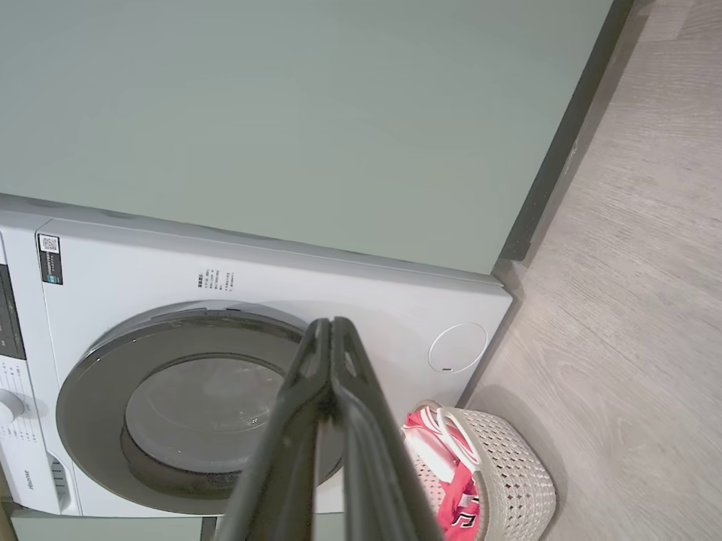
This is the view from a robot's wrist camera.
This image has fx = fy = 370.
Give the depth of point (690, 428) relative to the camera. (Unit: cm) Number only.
41.2
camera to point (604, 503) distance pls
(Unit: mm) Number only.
478
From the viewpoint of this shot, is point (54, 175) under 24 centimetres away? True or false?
False.
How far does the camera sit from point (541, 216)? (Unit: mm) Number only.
681
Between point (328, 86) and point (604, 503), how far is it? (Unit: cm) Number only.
64.5
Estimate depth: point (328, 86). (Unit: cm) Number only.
46.4
